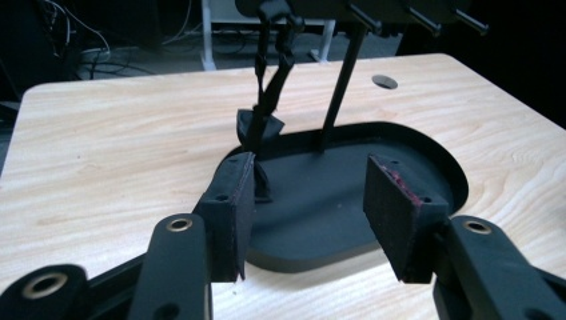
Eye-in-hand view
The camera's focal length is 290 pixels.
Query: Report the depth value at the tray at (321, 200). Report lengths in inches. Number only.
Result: 12.6
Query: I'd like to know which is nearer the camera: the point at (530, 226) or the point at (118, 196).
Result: point at (118, 196)
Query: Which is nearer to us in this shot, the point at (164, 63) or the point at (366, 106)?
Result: point at (366, 106)
